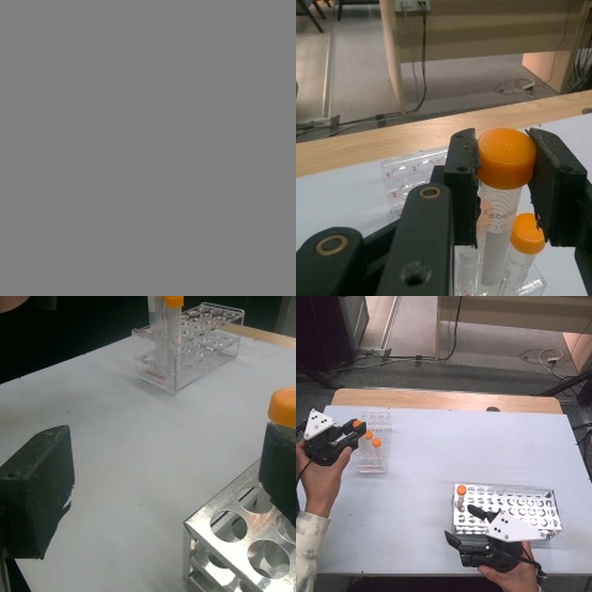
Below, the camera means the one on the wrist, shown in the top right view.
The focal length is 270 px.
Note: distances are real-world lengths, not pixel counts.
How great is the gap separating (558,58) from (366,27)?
7.473ft

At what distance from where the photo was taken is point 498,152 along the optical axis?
0.312 feet

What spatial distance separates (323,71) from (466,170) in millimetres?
2417

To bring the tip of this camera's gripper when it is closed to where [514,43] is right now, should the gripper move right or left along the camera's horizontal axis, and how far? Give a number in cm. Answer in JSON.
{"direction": "right", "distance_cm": 40.0}

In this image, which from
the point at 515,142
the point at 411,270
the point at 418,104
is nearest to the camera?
the point at 411,270

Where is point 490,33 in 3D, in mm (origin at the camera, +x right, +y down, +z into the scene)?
(261, -641, 1481)

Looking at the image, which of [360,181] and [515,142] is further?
[360,181]

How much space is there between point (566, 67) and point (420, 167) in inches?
70.01

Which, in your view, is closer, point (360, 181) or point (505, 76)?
point (360, 181)

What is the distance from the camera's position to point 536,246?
13.8 cm

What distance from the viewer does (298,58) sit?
2439 millimetres

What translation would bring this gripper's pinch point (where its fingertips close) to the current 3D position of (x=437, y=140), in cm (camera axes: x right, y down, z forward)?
(-3.2, -2.0, 32.1)

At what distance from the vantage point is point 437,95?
1.858 m

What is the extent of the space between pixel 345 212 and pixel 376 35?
2986 mm

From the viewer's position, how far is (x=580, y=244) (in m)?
0.073

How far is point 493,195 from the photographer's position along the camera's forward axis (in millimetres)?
99

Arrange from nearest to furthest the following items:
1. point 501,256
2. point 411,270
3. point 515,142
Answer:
point 411,270, point 515,142, point 501,256

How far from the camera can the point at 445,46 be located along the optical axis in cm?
147.4

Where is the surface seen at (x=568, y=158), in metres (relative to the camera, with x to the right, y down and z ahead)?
(0.038, 0.003, 0.079)

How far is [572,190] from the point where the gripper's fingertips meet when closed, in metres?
0.041

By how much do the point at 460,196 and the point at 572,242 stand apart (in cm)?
3.8

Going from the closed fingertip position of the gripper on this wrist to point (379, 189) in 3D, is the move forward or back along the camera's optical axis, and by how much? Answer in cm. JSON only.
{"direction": "forward", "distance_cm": 21.9}

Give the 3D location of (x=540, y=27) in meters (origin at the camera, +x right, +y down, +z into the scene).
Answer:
(0.571, -0.710, 1.520)

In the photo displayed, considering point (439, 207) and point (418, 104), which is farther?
point (418, 104)

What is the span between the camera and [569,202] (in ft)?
0.244

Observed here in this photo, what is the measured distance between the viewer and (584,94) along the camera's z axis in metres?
0.550

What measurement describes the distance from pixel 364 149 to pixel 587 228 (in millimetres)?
386
